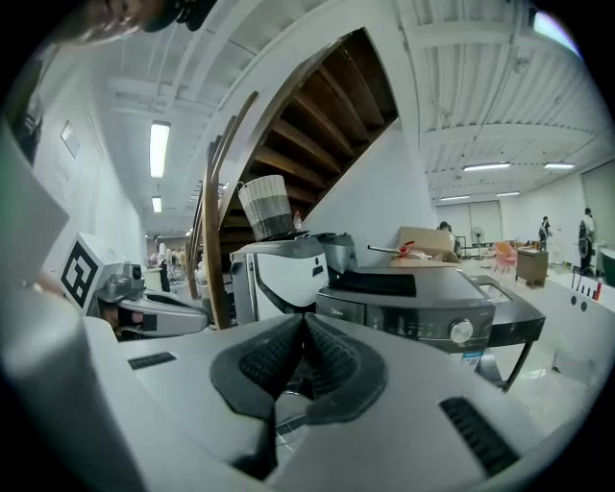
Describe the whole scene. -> A gripper with dark, textured jaws is in the foreground of a large white room. Behind it are a silver appliance with a round knob, a striped basket-like container and a wooden staircase. Desks, chairs and people are visible farther back on the right.
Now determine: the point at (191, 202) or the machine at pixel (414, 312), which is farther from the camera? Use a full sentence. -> When the point at (191, 202) and the machine at pixel (414, 312) are compared by camera distance, the farther is the point at (191, 202).
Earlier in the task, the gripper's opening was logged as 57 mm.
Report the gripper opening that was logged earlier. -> The gripper opening was logged as 57 mm.
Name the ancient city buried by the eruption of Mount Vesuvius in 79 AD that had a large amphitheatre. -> Pompeii
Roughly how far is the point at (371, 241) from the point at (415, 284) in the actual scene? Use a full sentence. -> Taking depth into account, the point at (371, 241) and the point at (415, 284) are 134 cm apart.
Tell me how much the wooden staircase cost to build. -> I can't tell the staircase's cost from a photo.
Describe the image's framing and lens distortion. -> Strong fisheye distortion with dark, rounded corners.
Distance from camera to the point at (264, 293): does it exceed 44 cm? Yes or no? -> yes
